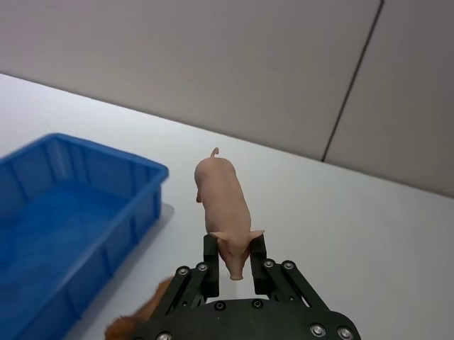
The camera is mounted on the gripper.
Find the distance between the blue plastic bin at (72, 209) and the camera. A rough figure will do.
360 mm.
